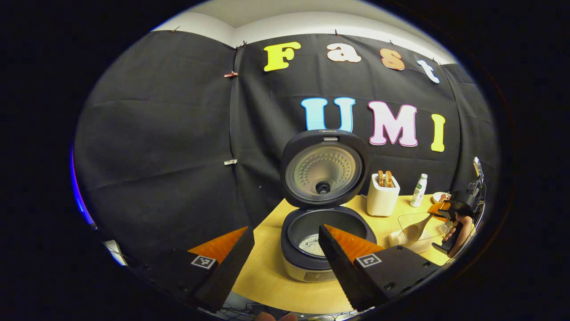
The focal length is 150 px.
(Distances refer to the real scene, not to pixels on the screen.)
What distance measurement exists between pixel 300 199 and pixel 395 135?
2.438 feet

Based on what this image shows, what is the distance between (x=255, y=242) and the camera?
44.6 cm

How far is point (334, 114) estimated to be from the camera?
2.516 ft

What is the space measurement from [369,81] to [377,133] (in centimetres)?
38.2

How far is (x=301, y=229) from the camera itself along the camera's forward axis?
362mm

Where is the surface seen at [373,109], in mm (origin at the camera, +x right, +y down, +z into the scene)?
(525, -358, 674)

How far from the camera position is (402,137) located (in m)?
0.64

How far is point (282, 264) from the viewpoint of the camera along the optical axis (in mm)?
336

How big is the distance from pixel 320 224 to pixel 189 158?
700mm

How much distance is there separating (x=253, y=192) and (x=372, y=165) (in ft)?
2.79

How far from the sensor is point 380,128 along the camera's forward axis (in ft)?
2.26

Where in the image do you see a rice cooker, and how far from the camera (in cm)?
(323, 219), 39.7 cm

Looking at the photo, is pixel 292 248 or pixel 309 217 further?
pixel 309 217

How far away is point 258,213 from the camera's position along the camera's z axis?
1.04m

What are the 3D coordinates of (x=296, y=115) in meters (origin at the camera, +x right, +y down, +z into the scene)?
(0.072, -0.331, 0.831)

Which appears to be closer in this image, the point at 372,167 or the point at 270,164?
the point at 372,167

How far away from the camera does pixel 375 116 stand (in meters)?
0.68

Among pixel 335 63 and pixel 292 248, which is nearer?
pixel 292 248
